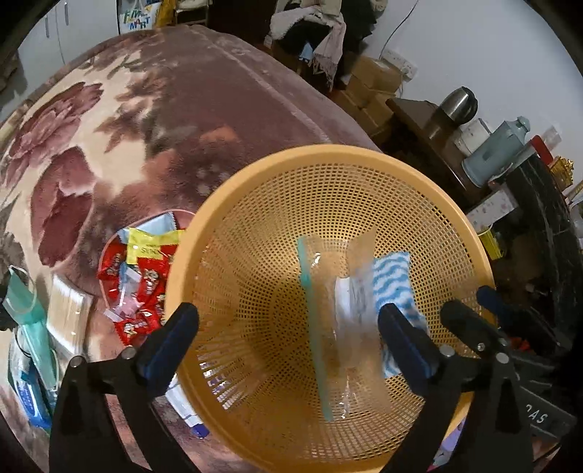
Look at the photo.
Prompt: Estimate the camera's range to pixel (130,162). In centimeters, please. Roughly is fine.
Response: 25cm

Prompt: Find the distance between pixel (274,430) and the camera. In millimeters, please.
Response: 127mm

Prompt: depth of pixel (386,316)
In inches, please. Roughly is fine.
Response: 4in

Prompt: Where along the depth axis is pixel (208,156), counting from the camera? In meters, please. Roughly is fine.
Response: 0.27m

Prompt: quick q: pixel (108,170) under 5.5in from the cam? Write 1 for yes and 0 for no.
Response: 0

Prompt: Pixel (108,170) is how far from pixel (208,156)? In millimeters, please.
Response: 165mm

